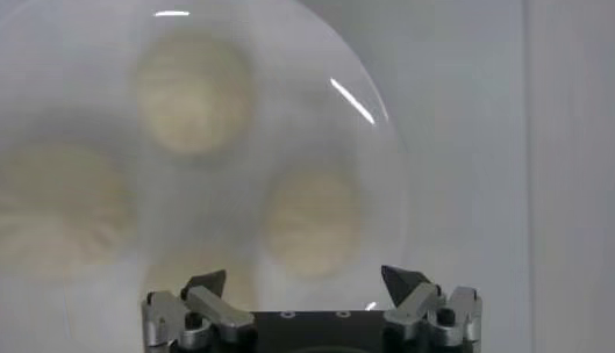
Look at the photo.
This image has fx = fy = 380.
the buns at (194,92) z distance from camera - 27.0 cm.
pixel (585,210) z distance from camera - 44.7 cm.
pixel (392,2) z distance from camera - 35.7 cm.
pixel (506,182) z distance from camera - 40.7 cm.
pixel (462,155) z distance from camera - 38.2 cm.
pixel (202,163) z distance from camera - 27.3 cm.
